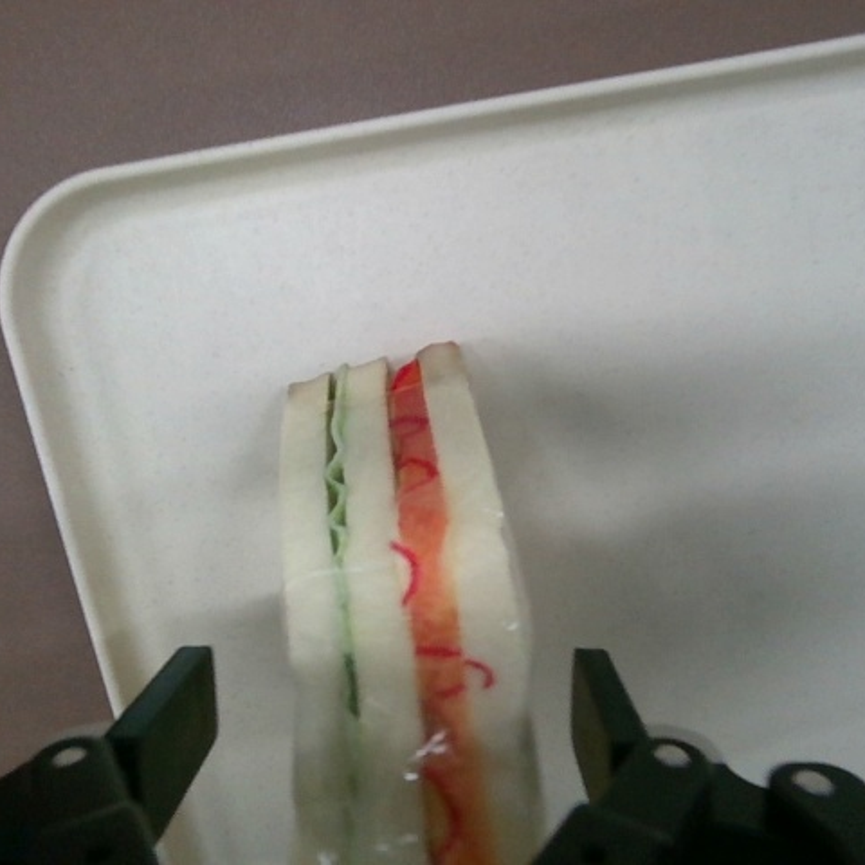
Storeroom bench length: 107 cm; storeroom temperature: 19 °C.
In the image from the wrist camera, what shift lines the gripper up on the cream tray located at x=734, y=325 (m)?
0.090 m right, 0.079 m up.
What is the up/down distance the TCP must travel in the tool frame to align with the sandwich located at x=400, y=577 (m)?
0.029 m up.
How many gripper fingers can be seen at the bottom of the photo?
Two fingers
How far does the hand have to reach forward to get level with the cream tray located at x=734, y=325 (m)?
0.039 m.
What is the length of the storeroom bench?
The storeroom bench is 107 cm long.
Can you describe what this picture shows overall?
A wrapped sandwich with green and orange-red fillings lies on a cream tray with a rounded corner. The tray rests on a brown surface. Two dark gripper fingers reach in from the bottom of the view.
